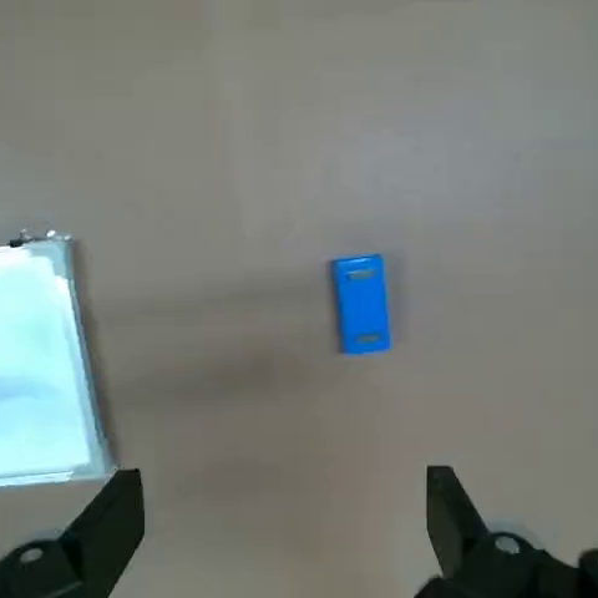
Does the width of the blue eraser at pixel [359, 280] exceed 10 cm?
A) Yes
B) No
B) No
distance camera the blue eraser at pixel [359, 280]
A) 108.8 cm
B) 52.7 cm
B) 52.7 cm
